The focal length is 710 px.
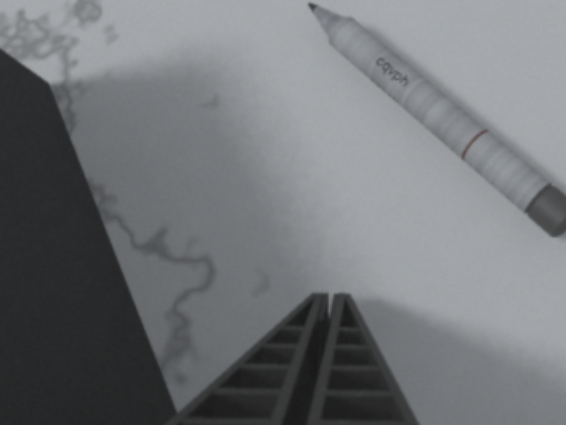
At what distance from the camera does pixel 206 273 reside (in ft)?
0.582

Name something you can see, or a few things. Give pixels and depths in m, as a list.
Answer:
- pen (451, 124): 0.158 m

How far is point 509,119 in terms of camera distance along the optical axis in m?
0.163

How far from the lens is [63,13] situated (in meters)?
0.216

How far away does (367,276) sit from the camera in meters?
0.164

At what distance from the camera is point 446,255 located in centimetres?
15.9

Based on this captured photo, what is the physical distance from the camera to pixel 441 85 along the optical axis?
17.1cm

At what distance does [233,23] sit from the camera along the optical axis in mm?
196

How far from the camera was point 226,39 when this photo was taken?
19.5cm
